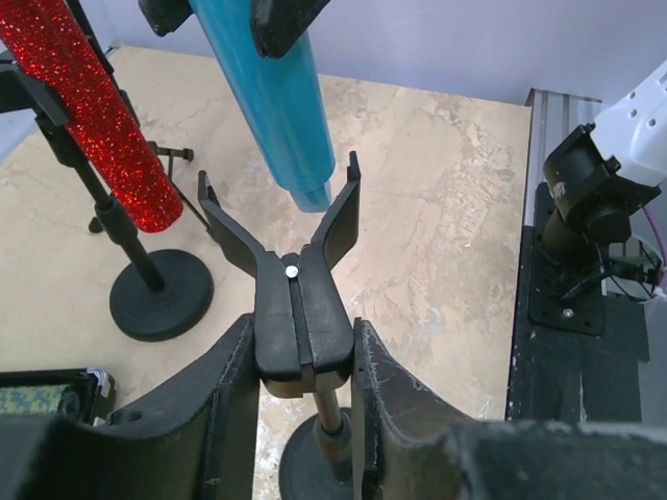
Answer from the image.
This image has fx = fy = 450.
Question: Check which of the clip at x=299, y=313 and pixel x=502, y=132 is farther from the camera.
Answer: pixel x=502, y=132

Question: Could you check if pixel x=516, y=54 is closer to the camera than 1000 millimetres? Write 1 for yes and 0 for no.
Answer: 1

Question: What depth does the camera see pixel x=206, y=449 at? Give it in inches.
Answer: 2.8 inches

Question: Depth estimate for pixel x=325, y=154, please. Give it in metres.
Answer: 0.206 metres

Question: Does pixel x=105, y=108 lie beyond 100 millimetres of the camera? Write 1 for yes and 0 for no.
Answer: 1

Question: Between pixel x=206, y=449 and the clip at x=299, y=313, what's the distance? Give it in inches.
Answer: 2.5 inches

